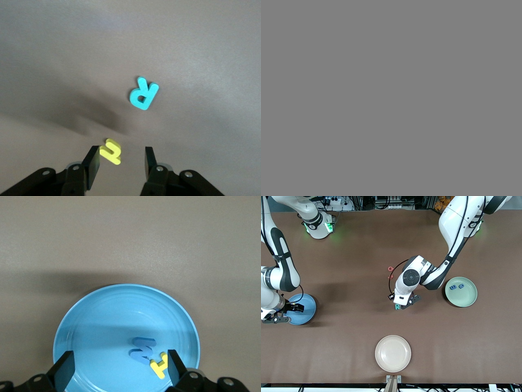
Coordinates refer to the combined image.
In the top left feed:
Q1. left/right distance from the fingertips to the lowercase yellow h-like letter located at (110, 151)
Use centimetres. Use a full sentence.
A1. Taken left-right from the claw, the lowercase yellow h-like letter located at (110, 151) is located 1.7 cm left.

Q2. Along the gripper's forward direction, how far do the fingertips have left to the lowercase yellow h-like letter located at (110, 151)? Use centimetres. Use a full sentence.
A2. Depth-wise, along the approach, the lowercase yellow h-like letter located at (110, 151) lies in front of the fingers by 4.2 cm.

